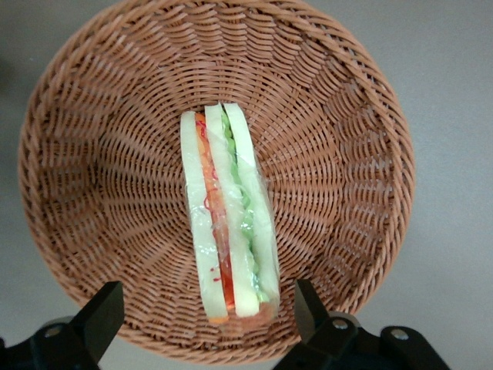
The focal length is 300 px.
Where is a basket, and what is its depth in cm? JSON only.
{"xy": [102, 179], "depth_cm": 26.3}
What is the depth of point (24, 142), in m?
0.215
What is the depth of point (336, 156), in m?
0.254
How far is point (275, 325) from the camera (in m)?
0.262
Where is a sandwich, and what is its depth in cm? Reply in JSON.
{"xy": [229, 211], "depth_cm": 17.6}
